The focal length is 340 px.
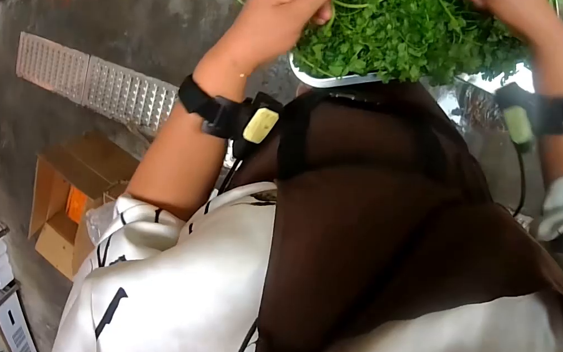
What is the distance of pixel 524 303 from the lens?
0.445 ft

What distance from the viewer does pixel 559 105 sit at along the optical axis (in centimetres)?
22.3

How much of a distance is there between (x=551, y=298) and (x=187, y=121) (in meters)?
0.306

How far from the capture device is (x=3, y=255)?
188.5cm

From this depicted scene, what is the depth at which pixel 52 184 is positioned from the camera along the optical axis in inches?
47.60

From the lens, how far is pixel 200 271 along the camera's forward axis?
0.161 m

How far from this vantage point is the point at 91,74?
4.476ft

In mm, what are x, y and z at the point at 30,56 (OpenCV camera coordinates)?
(-1388, -590, 1404)

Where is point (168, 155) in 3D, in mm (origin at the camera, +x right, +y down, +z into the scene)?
(-103, -17, 300)

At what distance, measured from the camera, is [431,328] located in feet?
0.457

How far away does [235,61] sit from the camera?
0.913ft

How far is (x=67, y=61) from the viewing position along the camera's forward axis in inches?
53.19

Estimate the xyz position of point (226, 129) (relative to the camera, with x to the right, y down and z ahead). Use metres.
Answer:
(-0.052, -0.043, 0.318)
